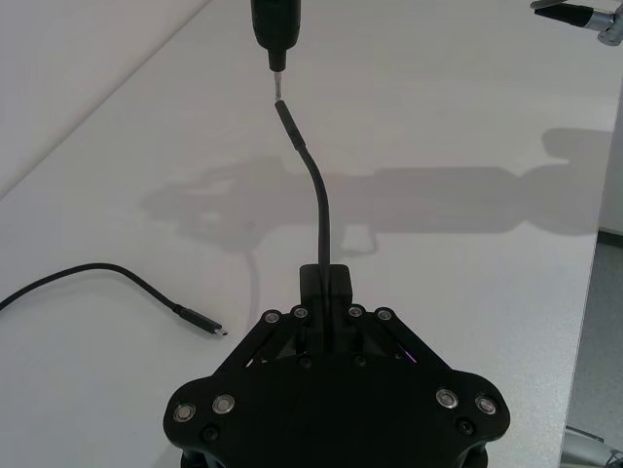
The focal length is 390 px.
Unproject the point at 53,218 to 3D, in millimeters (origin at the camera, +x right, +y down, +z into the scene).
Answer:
(-222, -8, 324)

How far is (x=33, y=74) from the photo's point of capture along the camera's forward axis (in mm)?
384

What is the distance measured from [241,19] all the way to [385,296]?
50.3 cm

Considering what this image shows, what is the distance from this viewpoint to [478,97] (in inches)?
16.71

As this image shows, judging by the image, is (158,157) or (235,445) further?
(158,157)

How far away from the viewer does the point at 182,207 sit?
1.078 ft

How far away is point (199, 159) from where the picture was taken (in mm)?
369

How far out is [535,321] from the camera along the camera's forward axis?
25.3cm

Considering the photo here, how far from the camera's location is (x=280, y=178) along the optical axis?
1.150ft

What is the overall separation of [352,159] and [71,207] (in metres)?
0.255

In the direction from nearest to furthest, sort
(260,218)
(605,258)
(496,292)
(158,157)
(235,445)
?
(235,445) → (496,292) → (260,218) → (158,157) → (605,258)

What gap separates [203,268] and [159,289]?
34 millimetres

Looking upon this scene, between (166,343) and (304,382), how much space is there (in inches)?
6.72

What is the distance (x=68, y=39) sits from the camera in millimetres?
409

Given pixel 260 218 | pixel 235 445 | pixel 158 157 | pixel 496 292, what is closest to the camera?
pixel 235 445

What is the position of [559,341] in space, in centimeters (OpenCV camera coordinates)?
(15.8, 7.3, 24.4)

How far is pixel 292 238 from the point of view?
0.306 metres

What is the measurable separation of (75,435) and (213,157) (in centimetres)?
24.5

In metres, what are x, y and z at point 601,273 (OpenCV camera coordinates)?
(0.801, 0.126, 1.056)

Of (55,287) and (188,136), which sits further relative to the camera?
(188,136)

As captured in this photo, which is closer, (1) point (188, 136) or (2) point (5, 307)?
(2) point (5, 307)

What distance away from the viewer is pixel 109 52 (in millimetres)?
459

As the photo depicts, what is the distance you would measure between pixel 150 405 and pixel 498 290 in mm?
240
